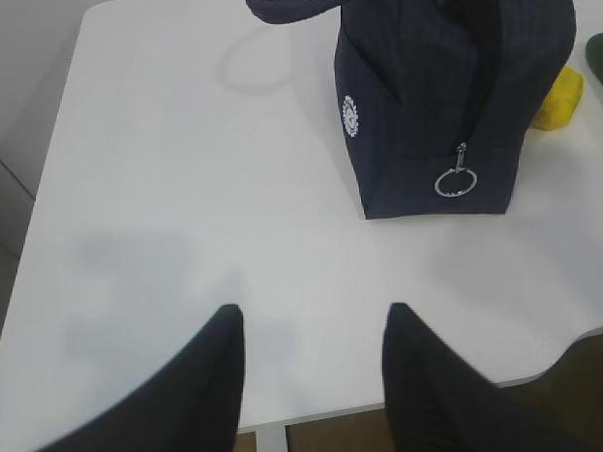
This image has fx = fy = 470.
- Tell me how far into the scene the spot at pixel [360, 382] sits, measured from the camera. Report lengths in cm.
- Approximately 33.6 cm.
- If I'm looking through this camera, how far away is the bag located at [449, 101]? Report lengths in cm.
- Looks like 30.1 cm.
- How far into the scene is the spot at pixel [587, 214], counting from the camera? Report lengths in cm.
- 39.4 cm from the camera.
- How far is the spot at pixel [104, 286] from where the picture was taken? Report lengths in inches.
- Roughly 15.7 in from the viewpoint.
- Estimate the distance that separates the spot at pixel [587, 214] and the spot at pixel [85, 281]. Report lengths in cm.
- Around 41.9 cm, point to point.
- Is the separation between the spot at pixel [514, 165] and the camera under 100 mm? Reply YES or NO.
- NO
